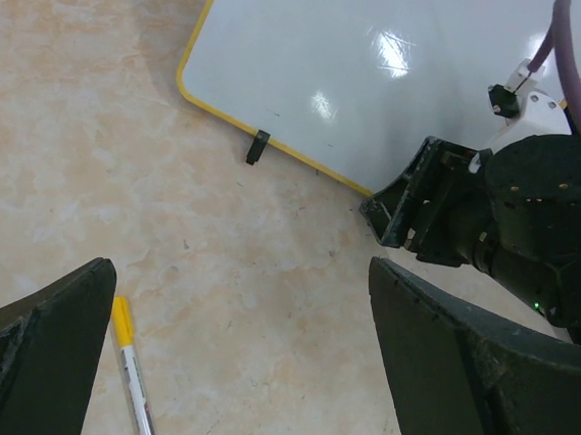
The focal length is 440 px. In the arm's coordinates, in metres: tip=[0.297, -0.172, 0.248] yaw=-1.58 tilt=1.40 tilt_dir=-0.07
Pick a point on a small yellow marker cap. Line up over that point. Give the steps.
Small yellow marker cap: pixel (123, 324)
Where the gripper would land: (143, 379)
Error right in the image ≈ -0.021 m
Error up in the image ≈ 0.039 m
Image right, in the arm's axes = (cos(yaw), sin(yaw)) = (cos(-1.58), sin(-1.58)) = (-0.009, -1.000)
Image up, in the arm's axes = (-sin(yaw), cos(yaw)) = (1.000, -0.009)
Move = error right × image right + error up × image up = -0.021 × (-0.009, -1.000) + 0.039 × (1.000, -0.009) = (0.039, 0.021) m
Target = tip + move = (0.297, -0.172) + (0.039, 0.021) = (0.336, -0.151) m
Length of the move = √(0.039² + 0.021²) = 0.044 m
Lined up to begin with (within 0.02 m)? 0.044 ≥ 0.02, so no
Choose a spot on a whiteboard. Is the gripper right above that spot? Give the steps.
Whiteboard: pixel (345, 58)
Where the gripper would land: (143, 379)
Error right in the image ≈ 0.144 m
Error up in the image ≈ 0.281 m
Image right, in the arm's axes = (cos(yaw), sin(yaw)) = (cos(-1.58), sin(-1.58)) = (-0.009, -1.000)
Image up, in the arm's axes = (-sin(yaw), cos(yaw)) = (1.000, -0.009)
Move = error right × image right + error up × image up = 0.144 × (-0.009, -1.000) + 0.281 × (1.000, -0.009) = (0.280, -0.147) m
Target = tip + move = (0.297, -0.172) + (0.280, -0.147) = (0.577, -0.319) m
Length of the move = √(0.280² + (-0.147)²) = 0.316 m
Lined up (within 0.02 m)? 0.316 ≥ 0.02, so no
